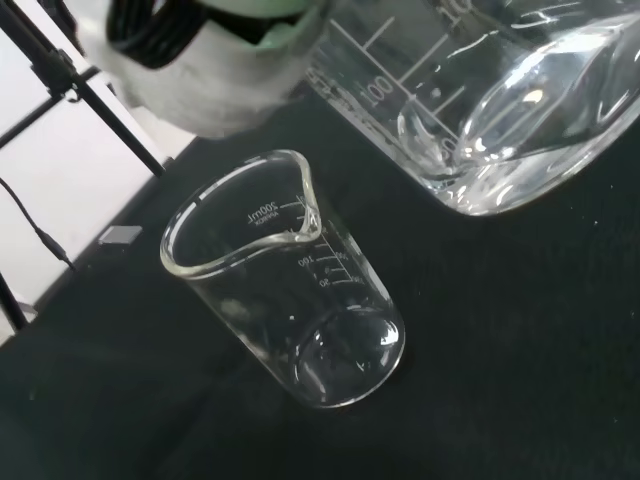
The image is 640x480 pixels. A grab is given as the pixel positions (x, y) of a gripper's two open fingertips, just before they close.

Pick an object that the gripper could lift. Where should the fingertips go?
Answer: [[179, 322], [356, 193]]

